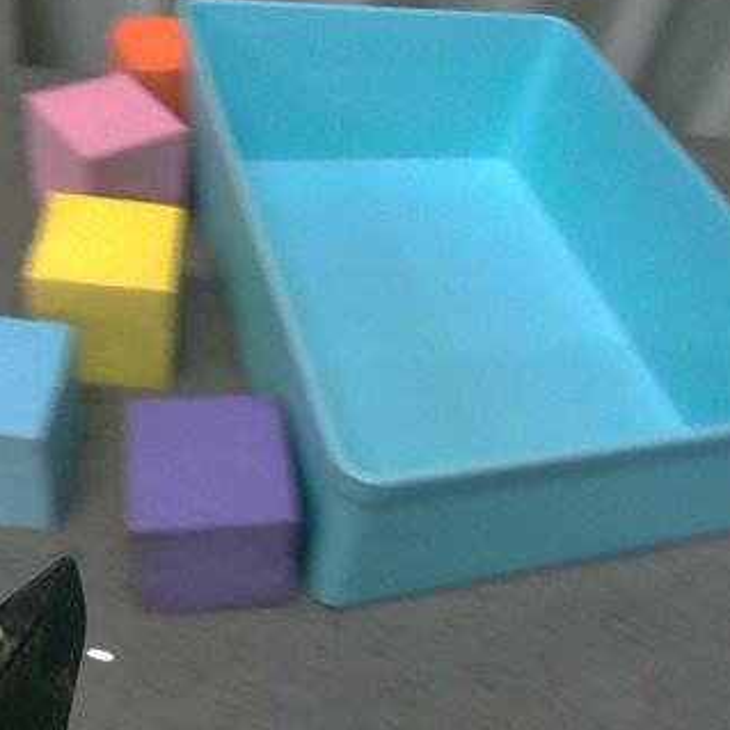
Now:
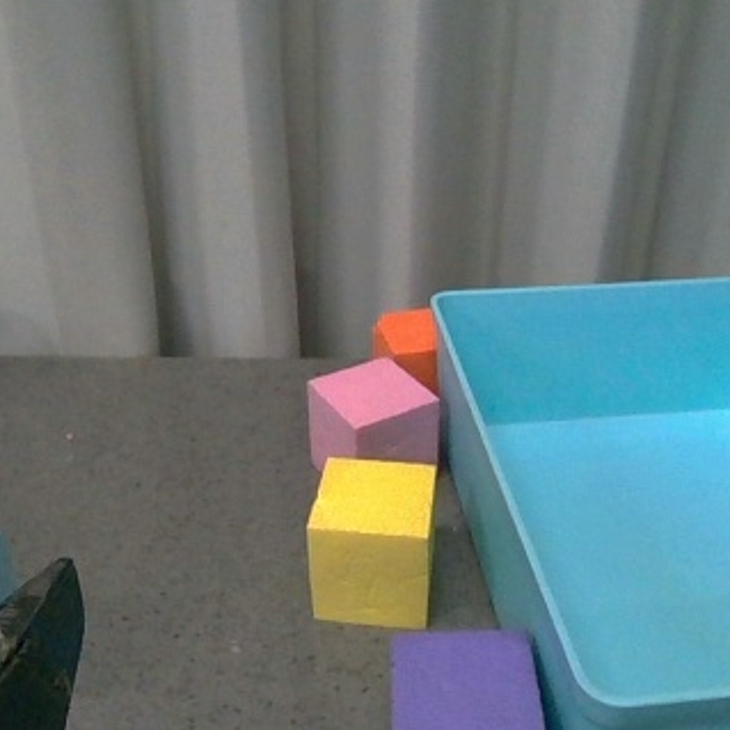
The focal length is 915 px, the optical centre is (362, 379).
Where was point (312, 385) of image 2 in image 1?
[33, 101]
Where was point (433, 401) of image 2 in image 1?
[180, 131]
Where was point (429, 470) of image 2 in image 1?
[175, 212]
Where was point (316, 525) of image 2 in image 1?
[40, 273]
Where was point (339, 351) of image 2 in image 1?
[68, 59]
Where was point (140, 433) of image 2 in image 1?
out of view
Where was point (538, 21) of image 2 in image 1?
out of view
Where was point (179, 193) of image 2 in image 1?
out of view
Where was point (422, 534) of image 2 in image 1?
[166, 287]
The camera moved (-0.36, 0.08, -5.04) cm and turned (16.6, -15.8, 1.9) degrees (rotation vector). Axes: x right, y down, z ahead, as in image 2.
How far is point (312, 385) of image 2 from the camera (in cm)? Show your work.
Same point in image 1: (33, 101)
Lens distortion: small
Corrected for the turn = (33, 101) rotated by (-16.6, 15.8, -1.9) degrees = (303, 389)
Disparity in x = 303 - 312 = -9 px, too small to triangulate
Estimated depth: about 55.0 cm
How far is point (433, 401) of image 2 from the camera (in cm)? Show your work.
Same point in image 1: (180, 131)
Lens distortion: small
Corrected for the turn = (180, 131) rotated by (-16.6, 15.8, -1.9) degrees = (435, 407)
Disparity in y = 407 - 401 = 6 px, too small to triangulate
Estimated depth: about 53.6 cm
